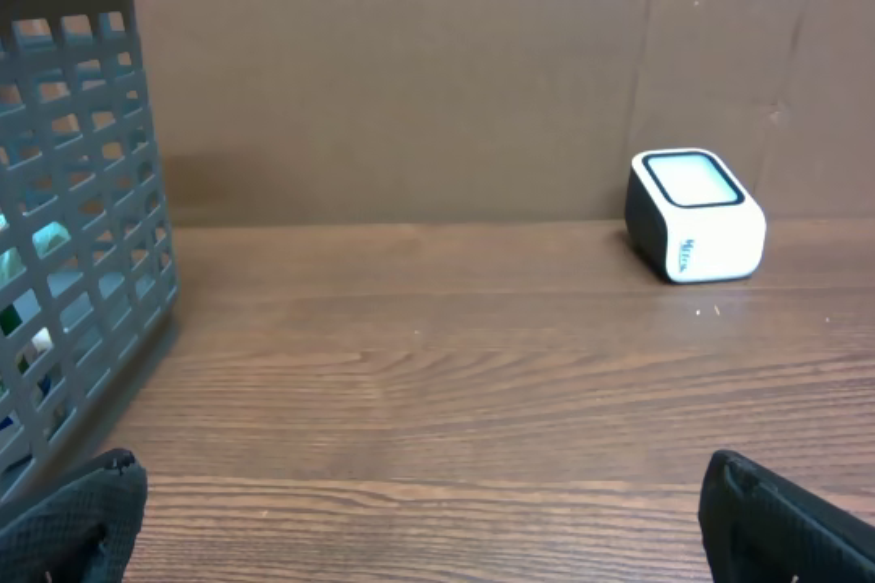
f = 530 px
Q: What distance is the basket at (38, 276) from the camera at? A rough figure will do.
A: It's about 26 cm away.
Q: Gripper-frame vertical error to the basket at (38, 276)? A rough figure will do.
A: It's 3 cm down in the gripper's frame.
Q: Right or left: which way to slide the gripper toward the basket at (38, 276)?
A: Left for the basket at (38, 276).
